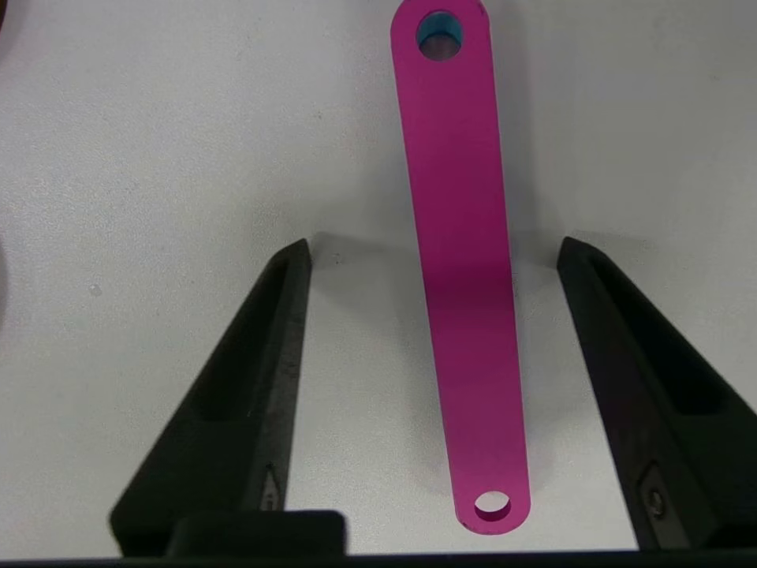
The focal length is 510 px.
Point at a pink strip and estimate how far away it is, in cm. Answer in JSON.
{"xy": [445, 87], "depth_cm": 10.4}
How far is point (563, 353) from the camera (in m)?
0.13
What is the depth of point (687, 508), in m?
0.07
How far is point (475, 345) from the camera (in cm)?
11.9
